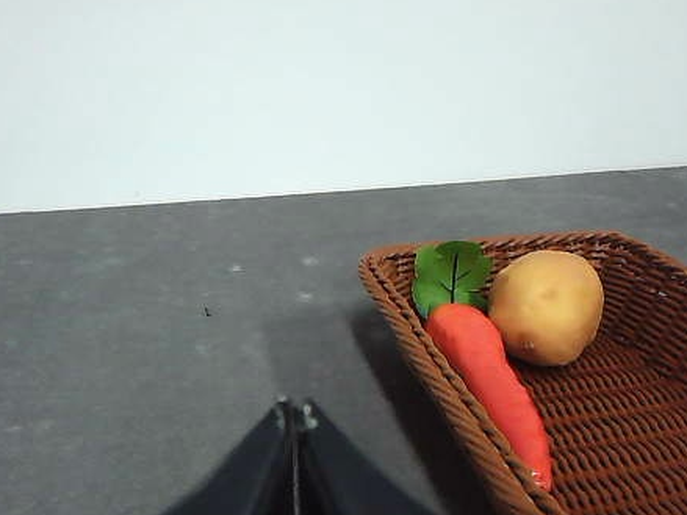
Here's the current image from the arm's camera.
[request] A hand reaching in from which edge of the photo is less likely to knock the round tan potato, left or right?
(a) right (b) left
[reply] (b) left
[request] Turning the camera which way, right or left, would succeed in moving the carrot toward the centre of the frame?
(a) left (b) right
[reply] (b) right
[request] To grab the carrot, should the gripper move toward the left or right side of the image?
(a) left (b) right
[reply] (b) right
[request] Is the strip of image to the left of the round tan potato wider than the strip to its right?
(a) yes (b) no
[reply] (a) yes
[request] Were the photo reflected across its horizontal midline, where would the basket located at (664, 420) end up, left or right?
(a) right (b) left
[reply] (a) right
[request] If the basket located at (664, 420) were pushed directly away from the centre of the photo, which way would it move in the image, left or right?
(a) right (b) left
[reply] (a) right
